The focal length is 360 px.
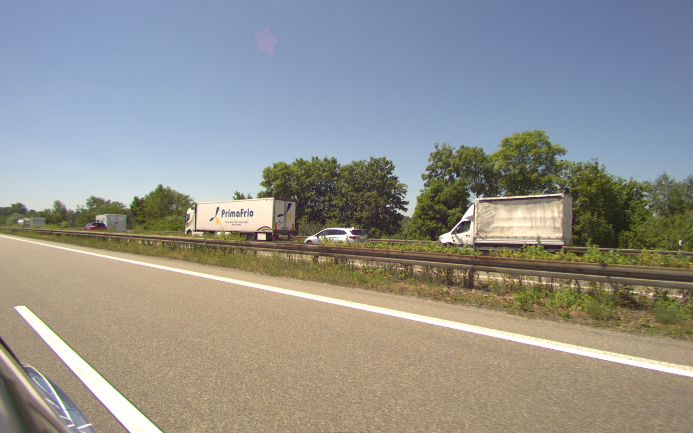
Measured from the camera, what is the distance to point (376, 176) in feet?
130

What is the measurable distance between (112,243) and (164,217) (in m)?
62.5

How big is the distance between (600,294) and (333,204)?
36456 mm

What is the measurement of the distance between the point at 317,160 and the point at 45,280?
40164 mm

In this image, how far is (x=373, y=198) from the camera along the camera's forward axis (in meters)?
37.7

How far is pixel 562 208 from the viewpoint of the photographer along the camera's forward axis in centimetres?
1758

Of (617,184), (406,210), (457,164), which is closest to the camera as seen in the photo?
(617,184)

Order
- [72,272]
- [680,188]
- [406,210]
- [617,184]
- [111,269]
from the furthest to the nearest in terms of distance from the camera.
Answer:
[406,210], [617,184], [680,188], [111,269], [72,272]

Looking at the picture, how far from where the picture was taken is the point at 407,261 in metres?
8.43

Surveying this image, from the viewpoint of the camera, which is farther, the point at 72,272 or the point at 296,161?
the point at 296,161

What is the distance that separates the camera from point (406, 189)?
4115 cm

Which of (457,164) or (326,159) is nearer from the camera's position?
(457,164)

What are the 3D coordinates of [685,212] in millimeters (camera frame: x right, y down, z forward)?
(22841, -177, 23878)

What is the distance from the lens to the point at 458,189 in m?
31.1

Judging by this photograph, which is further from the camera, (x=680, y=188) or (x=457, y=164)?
(x=457, y=164)

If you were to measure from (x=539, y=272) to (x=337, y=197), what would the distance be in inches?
1409

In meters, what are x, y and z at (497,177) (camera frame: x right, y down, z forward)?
(14.41, -3.36, 33.16)

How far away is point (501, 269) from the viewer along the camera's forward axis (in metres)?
7.04

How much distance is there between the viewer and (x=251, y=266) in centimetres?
1164

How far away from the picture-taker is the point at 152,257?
630 inches

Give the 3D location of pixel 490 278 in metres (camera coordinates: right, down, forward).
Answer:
(2.91, 1.20, 7.04)

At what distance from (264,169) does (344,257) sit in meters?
42.2

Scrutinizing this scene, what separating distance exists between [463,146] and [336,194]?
1574 cm
